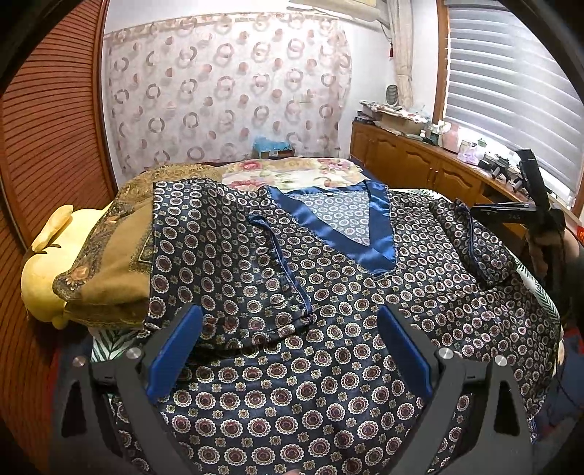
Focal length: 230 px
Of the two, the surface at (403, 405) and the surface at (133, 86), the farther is the surface at (133, 86).
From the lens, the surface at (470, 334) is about 6.5 inches away.
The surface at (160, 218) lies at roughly 7.6 inches from the camera.
